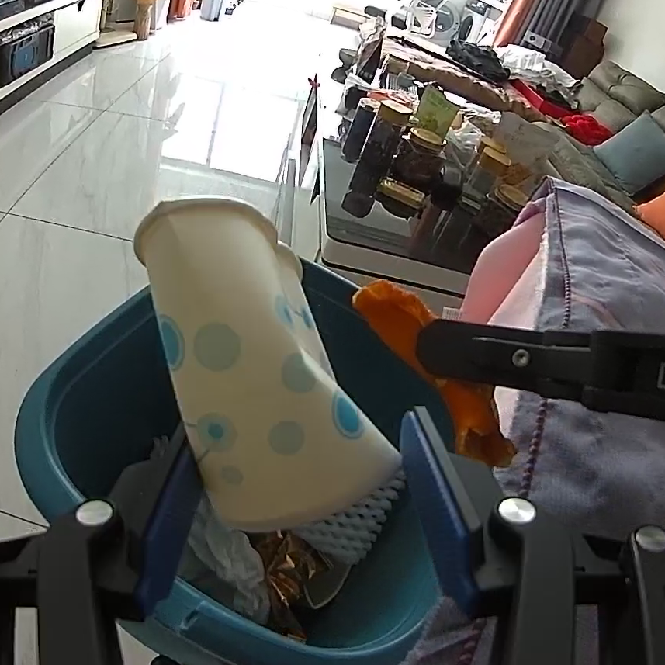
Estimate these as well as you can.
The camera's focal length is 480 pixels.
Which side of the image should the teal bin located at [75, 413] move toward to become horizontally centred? Right
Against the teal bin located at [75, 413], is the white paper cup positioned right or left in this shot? Right
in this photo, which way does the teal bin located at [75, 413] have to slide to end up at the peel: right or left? Right
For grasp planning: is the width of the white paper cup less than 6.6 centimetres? Yes
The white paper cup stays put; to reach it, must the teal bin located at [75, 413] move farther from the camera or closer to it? Closer
